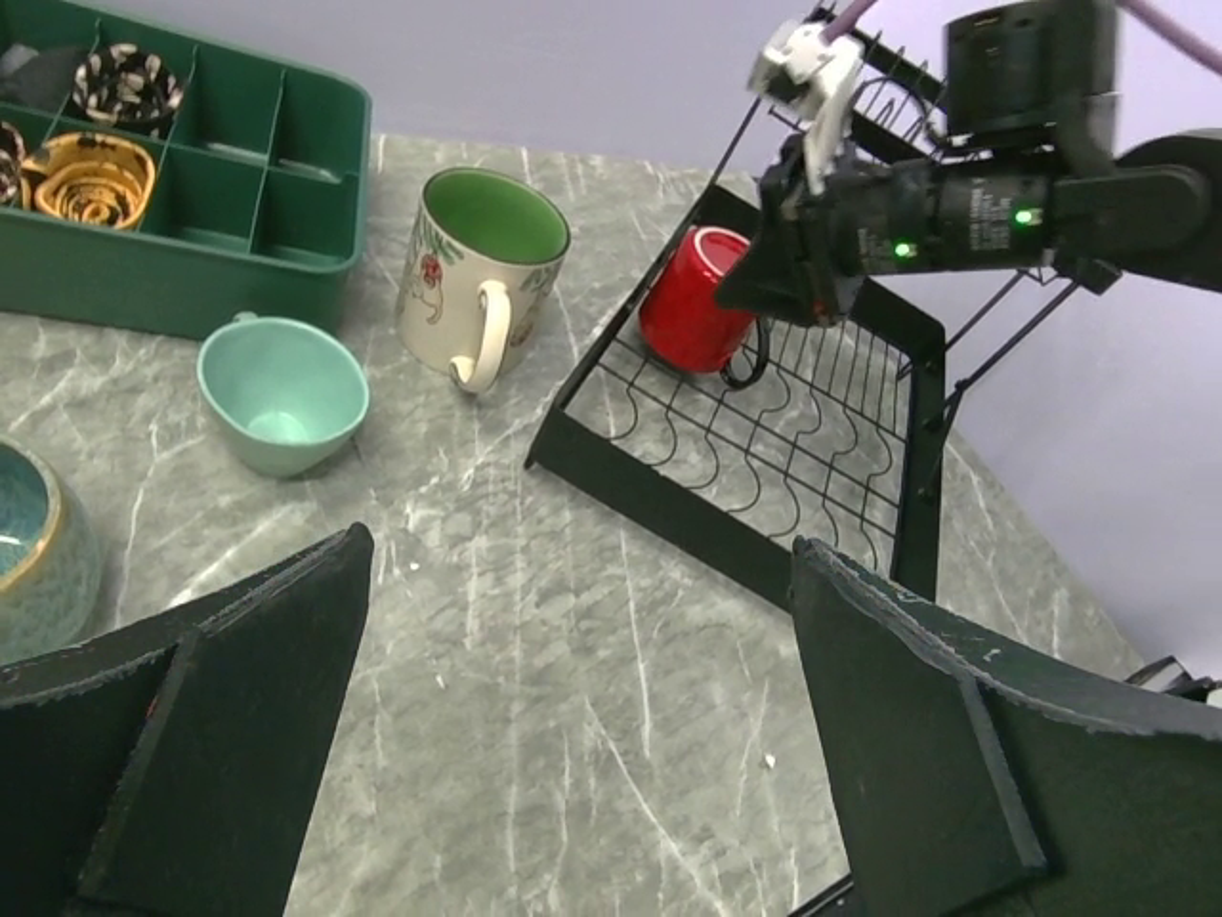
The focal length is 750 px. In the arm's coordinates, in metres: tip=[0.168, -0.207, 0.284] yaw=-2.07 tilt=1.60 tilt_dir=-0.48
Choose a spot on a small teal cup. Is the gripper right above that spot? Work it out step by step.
Small teal cup: at (287, 390)
Spot straight below the gripper: (353, 865)
Error right in the image ~ -0.103 m
Error up in the image ~ 0.249 m
Image right, in the arm's axes = (cos(yaw), sin(yaw)) = (cos(-2.07), sin(-2.07)) = (-0.479, -0.878)
Image up, in the arm's axes = (-sin(yaw), cos(yaw)) = (0.878, -0.479)
Move = error right * image right + error up * image up = -0.103 * (-0.479, -0.878) + 0.249 * (0.878, -0.479) = (0.268, -0.029) m
Goal = tip + move = (0.168, -0.207) + (0.268, -0.029) = (0.436, -0.236) m
Distance to move = sqrt(0.268**2 + (-0.029)**2) = 0.270 m
Lined up (within 0.02 m)? 0.270 >= 0.02, so no
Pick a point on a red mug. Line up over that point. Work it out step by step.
Red mug: at (697, 335)
Spot straight below the gripper: (353, 865)
Error right in the image ~ 0.152 m
Error up in the image ~ 0.354 m
Image right, in the arm's axes = (cos(yaw), sin(yaw)) = (cos(-2.07), sin(-2.07)) = (-0.479, -0.878)
Image up, in the arm's axes = (-sin(yaw), cos(yaw)) = (0.878, -0.479)
Move = error right * image right + error up * image up = 0.152 * (-0.479, -0.878) + 0.354 * (0.878, -0.479) = (0.238, -0.303) m
Goal = tip + move = (0.168, -0.207) + (0.238, -0.303) = (0.406, -0.510) m
Distance to move = sqrt(0.238**2 + (-0.303)**2) = 0.385 m
Lined up before moving (within 0.02 m)? 0.385 >= 0.02, so no
